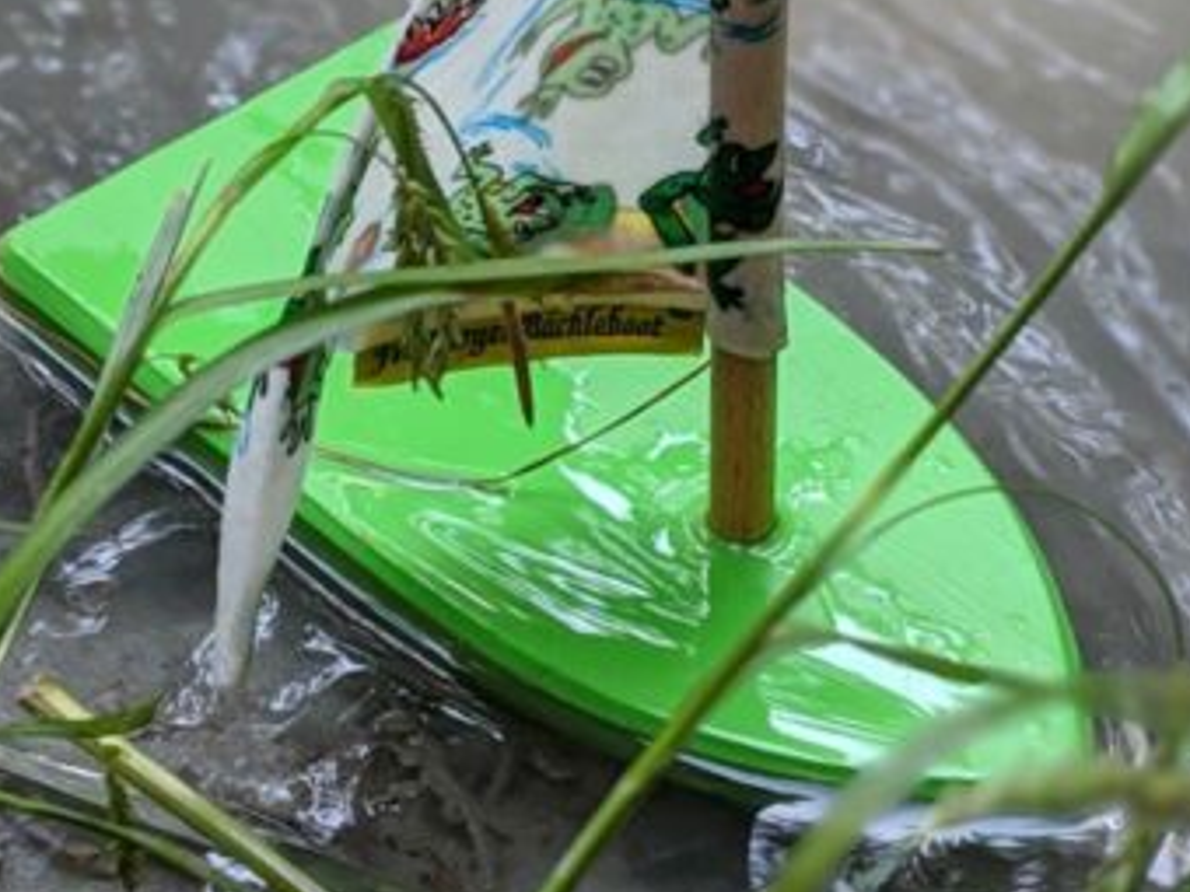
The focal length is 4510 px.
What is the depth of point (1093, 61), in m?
0.998
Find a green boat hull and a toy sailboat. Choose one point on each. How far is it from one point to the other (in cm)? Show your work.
Green boat hull: at (614, 508), depth ~ 82.8 cm
Toy sailboat: at (617, 173), depth ~ 76.1 cm
Gap across the image ~ 6.2 cm
Depth gap = 82.8 - 76.1 = 6.7 cm
Total distance = sqrt(gap across the image**2 + depth gap**2) = sqrt(6.2**2 + 6.7**2) = 9.1 cm
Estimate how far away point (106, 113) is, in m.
0.971
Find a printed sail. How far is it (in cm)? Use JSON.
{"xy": [551, 78], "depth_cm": 74.6}
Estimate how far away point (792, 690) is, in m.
0.796
